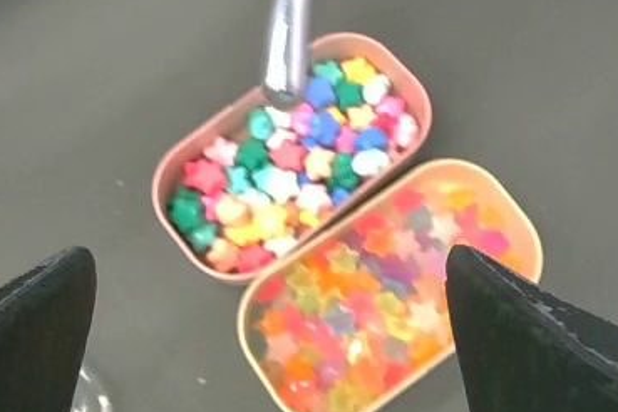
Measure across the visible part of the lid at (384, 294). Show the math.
Physical size ≈ 19.3 cm
Edges: (264, 383), (513, 199)
Apparent size = √((513 - 264)² + (383 - 199)²) = 310 px
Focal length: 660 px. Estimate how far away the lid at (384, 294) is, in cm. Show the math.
Depth = focal length · physical size / apparent size = 660 · 19.3 / 310 = 41.1 cm
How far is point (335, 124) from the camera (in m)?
0.45
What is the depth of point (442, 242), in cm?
42.9
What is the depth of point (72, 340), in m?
0.13
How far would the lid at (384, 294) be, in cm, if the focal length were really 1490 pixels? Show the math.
Depth = focal length · physical size / apparent size = 1490 · 19.3 / 310 = 92.8 cm
